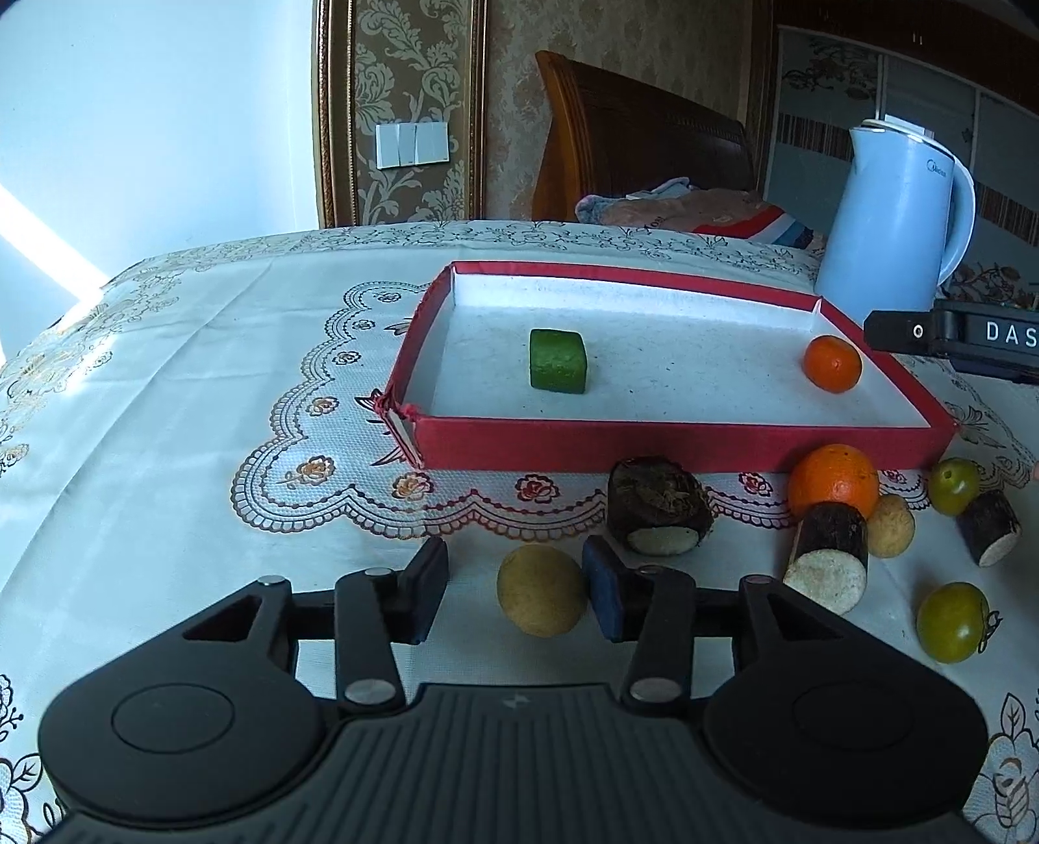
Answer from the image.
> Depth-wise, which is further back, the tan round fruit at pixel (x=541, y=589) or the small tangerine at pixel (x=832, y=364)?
small tangerine
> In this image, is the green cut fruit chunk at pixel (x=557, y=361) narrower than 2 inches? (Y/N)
Y.
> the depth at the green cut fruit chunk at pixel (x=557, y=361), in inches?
9.6
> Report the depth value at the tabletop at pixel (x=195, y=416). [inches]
9.1
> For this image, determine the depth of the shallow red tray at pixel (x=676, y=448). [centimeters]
20.0
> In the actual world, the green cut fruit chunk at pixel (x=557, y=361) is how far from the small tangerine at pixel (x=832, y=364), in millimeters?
190
